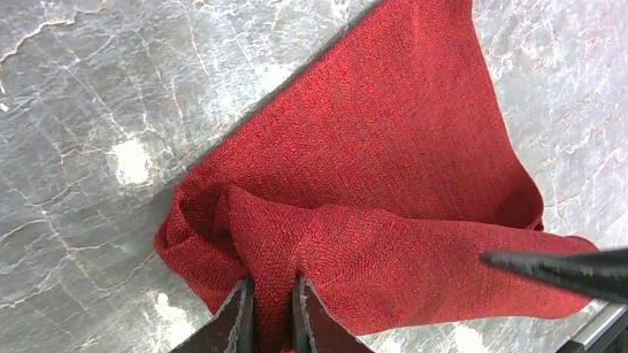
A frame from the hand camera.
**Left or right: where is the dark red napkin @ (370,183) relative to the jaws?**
right

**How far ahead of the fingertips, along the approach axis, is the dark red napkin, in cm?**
7.2 cm

